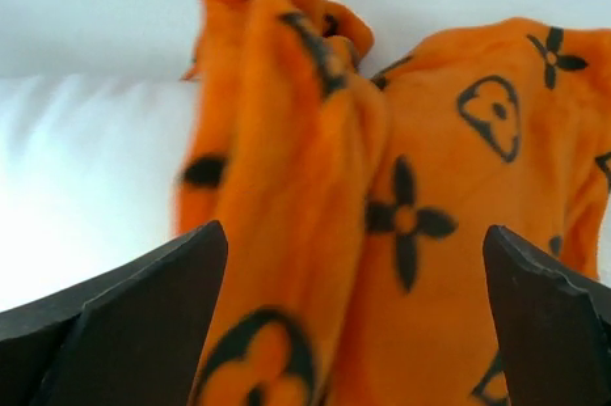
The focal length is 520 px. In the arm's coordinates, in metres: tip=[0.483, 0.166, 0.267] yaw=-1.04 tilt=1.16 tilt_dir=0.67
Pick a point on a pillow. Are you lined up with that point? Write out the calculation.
Pillow: pixel (67, 160)
Going straight down, the gripper lands at: (477, 285)
Error right in the image ≈ -0.198 m
Error up in the image ≈ 0.059 m
Image right, in the arm's axes = (cos(yaw), sin(yaw)) = (cos(-1.04), sin(-1.04)) = (0.506, -0.862)
Image up, in the arm's axes = (-sin(yaw), cos(yaw)) = (0.862, 0.506)
Move = error right × image right + error up × image up = -0.198 × (0.506, -0.862) + 0.059 × (0.862, 0.506) = (-0.049, 0.201) m
Target = tip + move = (0.483, 0.166) + (-0.049, 0.201) = (0.434, 0.367) m
Distance to move = √((-0.049)² + 0.201²) = 0.207 m
Lined up (within 0.02 m)? 0.207 ≥ 0.02, so no
